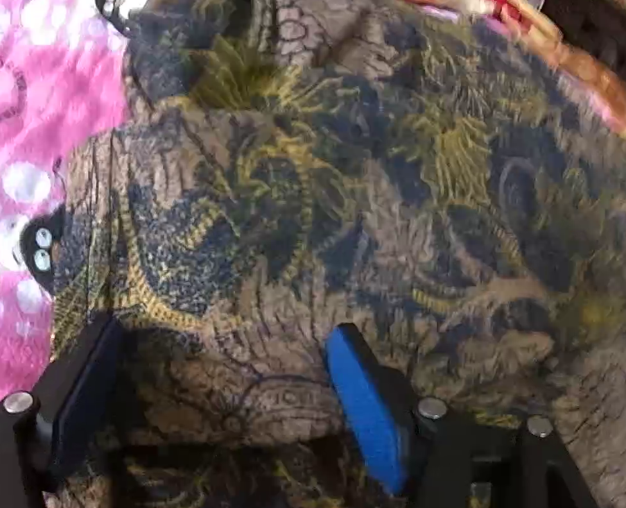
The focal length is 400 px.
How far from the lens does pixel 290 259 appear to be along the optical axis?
125 mm

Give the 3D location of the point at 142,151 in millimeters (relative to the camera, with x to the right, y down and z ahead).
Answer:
(-55, -34, 116)

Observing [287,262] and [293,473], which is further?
[287,262]

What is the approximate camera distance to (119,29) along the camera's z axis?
15.4 centimetres

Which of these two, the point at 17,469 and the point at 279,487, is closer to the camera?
the point at 17,469

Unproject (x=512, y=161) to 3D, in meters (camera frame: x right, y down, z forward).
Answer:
(0.119, -0.050, 0.205)

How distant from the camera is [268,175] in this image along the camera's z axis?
13.5cm

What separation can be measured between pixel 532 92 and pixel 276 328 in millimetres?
253

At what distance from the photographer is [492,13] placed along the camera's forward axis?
377mm

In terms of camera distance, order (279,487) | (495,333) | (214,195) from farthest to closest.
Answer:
(495,333), (214,195), (279,487)

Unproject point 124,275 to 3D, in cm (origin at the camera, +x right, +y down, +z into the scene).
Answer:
(-5.3, 0.7, 10.1)

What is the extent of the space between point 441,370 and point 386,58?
0.157 meters

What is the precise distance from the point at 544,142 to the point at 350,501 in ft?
0.771

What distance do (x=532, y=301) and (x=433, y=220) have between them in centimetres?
6.4

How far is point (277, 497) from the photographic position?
0.097 m

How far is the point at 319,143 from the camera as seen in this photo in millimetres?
154

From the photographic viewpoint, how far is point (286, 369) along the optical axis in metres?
0.107

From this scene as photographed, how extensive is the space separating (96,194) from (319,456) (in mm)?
107

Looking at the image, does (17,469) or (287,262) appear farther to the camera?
(287,262)

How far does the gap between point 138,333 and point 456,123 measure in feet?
0.606

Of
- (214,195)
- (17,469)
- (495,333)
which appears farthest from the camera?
(495,333)

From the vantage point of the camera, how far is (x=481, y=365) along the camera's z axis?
133 millimetres

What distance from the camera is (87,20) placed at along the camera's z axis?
0.486 feet
